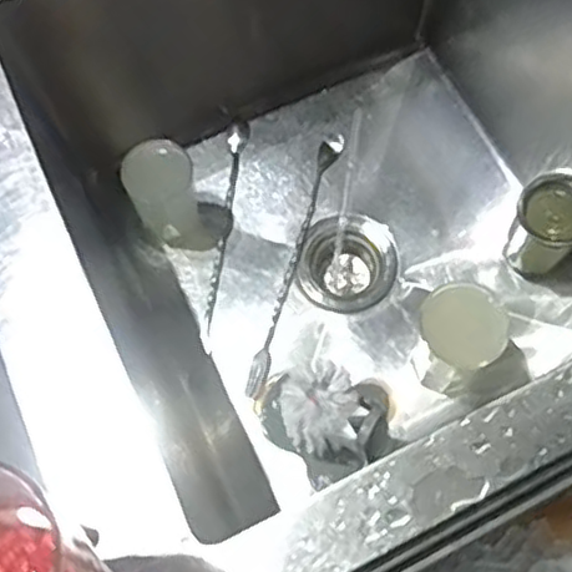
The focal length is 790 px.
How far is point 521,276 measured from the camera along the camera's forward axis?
840mm

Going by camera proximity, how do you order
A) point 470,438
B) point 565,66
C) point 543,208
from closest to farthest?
point 470,438 < point 543,208 < point 565,66

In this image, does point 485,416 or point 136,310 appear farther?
point 136,310

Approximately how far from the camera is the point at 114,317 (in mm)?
893

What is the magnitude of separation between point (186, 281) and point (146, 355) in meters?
0.09

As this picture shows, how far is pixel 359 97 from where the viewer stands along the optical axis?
929 millimetres

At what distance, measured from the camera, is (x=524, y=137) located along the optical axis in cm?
96.0

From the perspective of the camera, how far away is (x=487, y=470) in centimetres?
49.3

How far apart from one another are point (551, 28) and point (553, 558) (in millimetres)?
585

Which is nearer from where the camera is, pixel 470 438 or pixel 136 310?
pixel 470 438

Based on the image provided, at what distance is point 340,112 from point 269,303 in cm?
24.7

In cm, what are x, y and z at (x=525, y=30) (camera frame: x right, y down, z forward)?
(28.7, -30.6, 91.2)

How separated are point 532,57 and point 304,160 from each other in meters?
0.30

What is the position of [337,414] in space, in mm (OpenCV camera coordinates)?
(44, 108, 671)

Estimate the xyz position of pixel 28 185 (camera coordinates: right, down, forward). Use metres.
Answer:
(-0.181, -0.072, 0.568)

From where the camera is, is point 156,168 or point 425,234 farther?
point 425,234

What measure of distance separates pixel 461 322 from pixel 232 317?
0.861ft

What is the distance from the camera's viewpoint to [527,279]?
846mm

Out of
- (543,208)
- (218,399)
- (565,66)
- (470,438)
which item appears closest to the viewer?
(470,438)

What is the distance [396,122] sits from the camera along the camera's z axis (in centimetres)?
91.1

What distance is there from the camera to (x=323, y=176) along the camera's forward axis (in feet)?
2.93

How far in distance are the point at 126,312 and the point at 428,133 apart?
0.40 metres

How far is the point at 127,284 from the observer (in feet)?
2.91
